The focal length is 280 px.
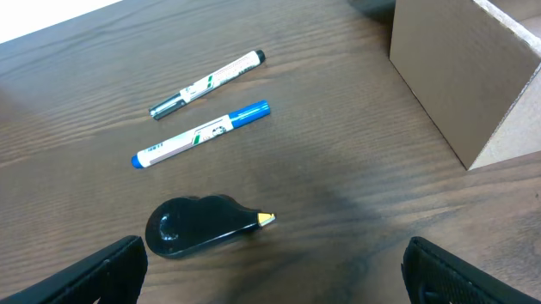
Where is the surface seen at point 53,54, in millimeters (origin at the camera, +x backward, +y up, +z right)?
(-463, 162, -360)

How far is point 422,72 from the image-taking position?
0.213 metres

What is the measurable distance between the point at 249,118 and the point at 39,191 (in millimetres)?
233

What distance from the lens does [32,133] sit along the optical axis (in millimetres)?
349

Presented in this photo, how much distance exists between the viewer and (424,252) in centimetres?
8.3

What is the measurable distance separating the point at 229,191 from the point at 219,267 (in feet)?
0.198

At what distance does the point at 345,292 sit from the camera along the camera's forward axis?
0.171 metres

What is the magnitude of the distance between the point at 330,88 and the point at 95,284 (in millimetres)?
243

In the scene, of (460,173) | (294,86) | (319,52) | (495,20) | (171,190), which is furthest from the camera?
(319,52)

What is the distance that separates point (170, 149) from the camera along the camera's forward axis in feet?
0.851

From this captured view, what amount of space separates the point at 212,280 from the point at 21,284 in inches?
6.71

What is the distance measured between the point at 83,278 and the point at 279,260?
0.142 meters

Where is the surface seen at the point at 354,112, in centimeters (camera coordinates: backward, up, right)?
(-24.5, 3.4, 7.4)

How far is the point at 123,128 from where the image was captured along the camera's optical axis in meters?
0.311

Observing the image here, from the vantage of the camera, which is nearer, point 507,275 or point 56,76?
point 507,275

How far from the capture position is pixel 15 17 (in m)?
0.514

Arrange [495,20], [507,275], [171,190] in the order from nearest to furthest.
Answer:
[495,20]
[507,275]
[171,190]

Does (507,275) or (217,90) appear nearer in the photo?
(507,275)

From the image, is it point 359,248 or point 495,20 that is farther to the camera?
point 359,248

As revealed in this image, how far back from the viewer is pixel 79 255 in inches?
9.13

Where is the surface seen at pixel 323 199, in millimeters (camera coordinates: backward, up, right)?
(-208, -36, 40)

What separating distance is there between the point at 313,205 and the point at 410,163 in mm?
79

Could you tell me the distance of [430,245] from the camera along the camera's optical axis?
0.276 feet
